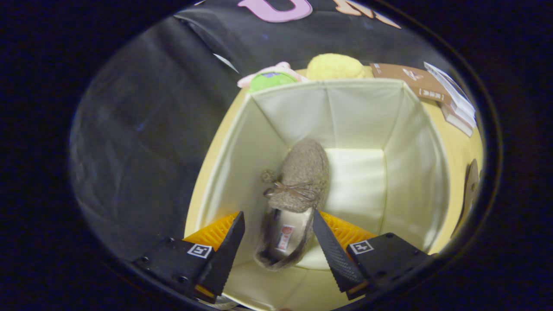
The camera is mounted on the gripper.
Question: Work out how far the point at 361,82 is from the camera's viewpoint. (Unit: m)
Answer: 0.105

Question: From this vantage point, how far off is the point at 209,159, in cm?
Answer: 44.6

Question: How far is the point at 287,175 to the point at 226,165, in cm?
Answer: 8.9

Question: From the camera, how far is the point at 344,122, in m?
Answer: 0.172

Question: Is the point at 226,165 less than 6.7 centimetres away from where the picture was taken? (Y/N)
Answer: N

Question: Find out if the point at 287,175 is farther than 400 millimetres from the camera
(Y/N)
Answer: N

